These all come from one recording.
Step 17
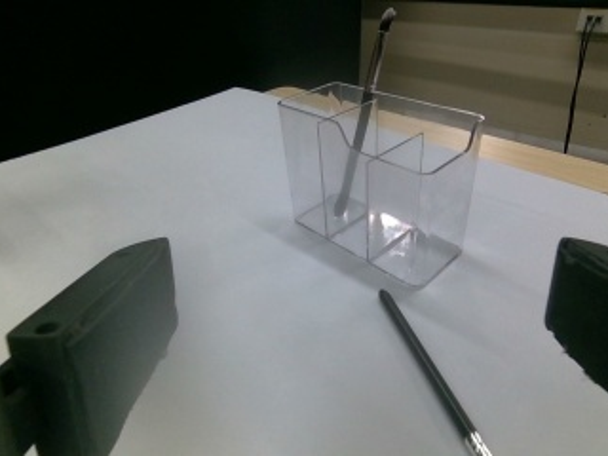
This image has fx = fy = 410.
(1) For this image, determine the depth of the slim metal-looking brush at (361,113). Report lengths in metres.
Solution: 0.285 meters
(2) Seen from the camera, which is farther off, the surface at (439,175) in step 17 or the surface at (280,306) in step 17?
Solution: the surface at (280,306) in step 17
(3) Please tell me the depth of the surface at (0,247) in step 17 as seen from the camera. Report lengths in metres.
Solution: 0.355 meters
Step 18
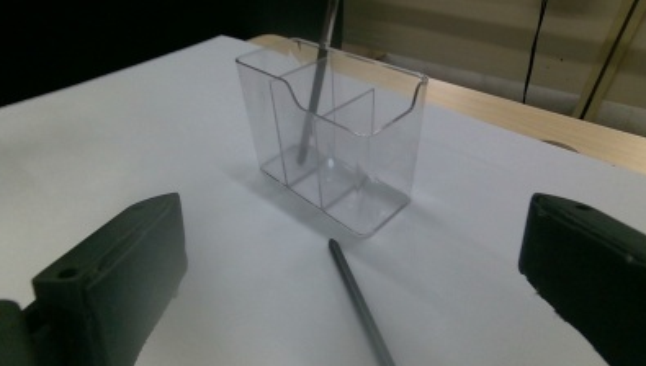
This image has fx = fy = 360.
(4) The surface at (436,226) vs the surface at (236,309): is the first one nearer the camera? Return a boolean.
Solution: false
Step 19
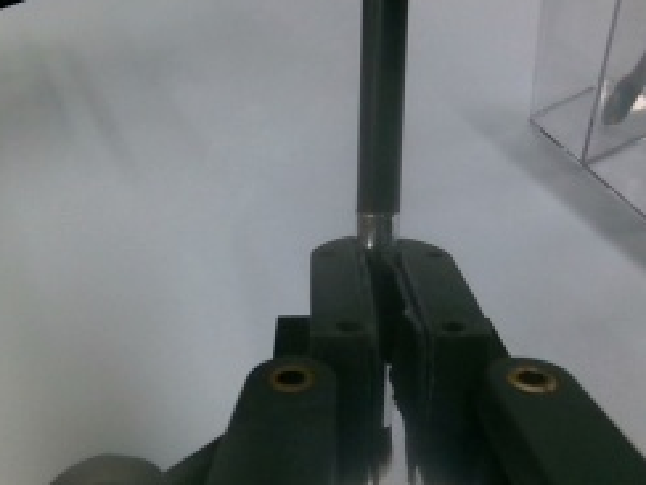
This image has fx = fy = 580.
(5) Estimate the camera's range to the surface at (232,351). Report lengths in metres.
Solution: 0.233 meters
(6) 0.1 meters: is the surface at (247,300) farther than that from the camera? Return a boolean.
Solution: true
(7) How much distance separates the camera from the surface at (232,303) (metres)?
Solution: 0.249 meters
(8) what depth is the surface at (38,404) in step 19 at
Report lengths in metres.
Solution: 0.233 meters
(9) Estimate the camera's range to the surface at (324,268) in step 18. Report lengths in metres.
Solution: 0.232 meters
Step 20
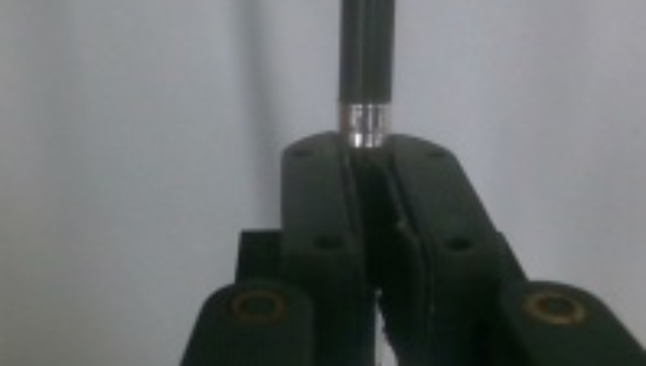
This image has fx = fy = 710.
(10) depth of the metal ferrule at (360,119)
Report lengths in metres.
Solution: 0.087 meters
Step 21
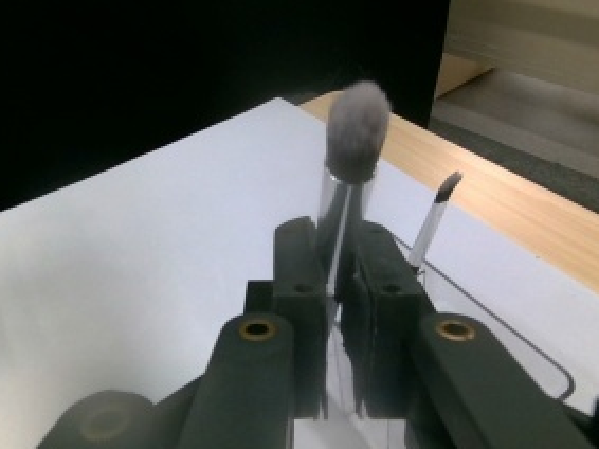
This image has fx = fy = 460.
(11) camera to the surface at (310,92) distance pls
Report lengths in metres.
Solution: 1.065 meters
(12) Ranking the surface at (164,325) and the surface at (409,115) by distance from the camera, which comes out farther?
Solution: the surface at (409,115)
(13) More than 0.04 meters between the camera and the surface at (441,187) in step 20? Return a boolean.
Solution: true
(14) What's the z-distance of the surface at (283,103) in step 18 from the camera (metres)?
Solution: 0.235 meters
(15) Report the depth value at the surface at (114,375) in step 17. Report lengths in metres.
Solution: 0.069 meters
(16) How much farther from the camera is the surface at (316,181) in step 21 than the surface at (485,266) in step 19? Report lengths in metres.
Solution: 0.235 meters
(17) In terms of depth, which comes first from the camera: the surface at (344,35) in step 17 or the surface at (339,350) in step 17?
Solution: the surface at (339,350) in step 17
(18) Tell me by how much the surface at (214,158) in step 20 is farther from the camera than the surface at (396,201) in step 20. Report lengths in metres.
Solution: 0.101 meters
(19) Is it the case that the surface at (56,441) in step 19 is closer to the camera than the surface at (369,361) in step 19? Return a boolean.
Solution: false
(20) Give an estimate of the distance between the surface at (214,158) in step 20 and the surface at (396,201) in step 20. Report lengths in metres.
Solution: 0.108 meters
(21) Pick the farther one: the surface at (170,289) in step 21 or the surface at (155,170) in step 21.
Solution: the surface at (155,170) in step 21
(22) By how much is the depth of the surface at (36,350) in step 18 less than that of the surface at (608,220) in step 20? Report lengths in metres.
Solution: 0.130 meters
